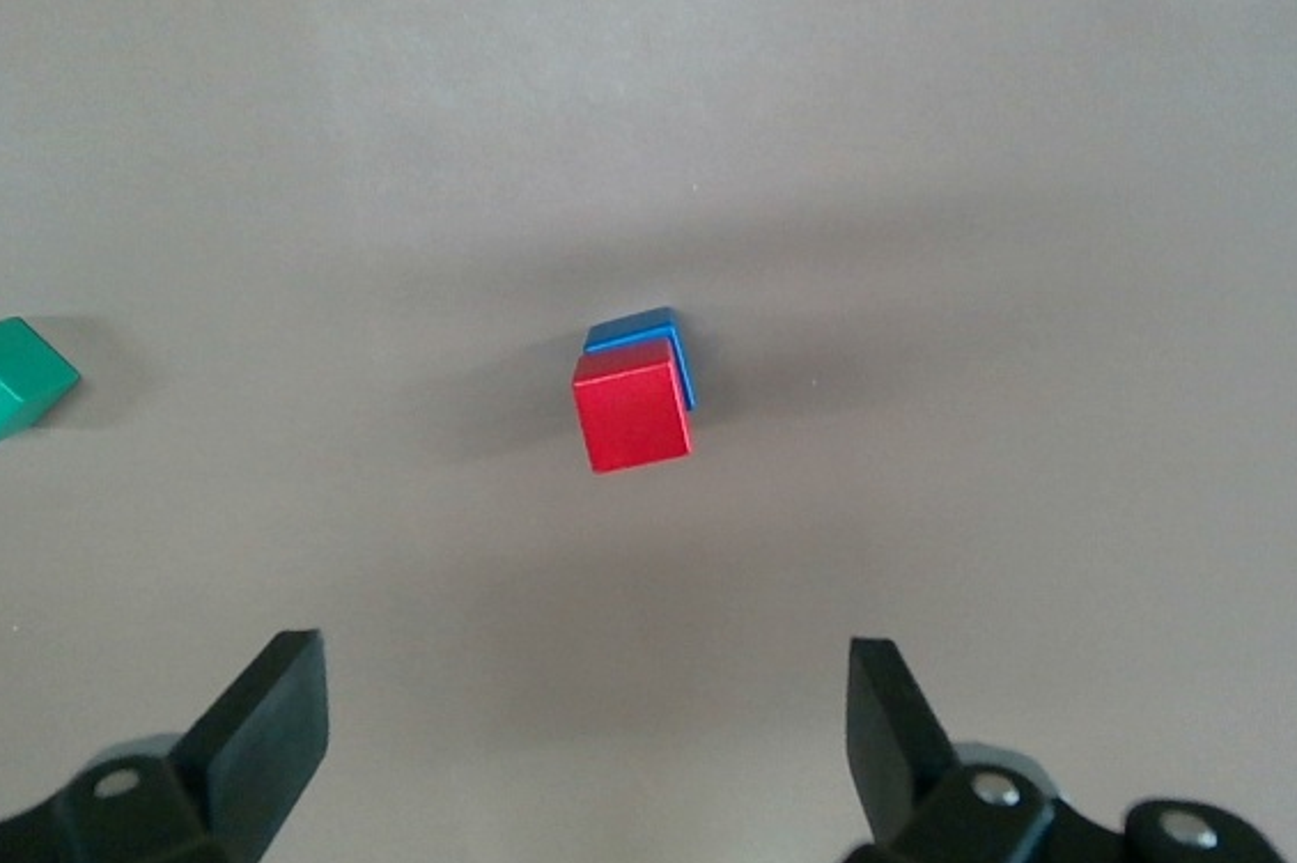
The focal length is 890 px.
Operator: Quick check: width of the red block located at (630,386)?
Robot: The red block located at (630,386): about 5.0 cm.
Operator: What's the z-distance of the blue block located at (643,327) from the camera?
Robot: Somewhere near 47.8 cm.
Operator: If you stretched a string from the red block located at (630,386) straight to the blue block located at (643,327), how long would it be?
Robot: It's about 6.1 cm.
Operator: how far away is the red block located at (630,386) from the camera in this shot
Robot: Around 42.5 cm.
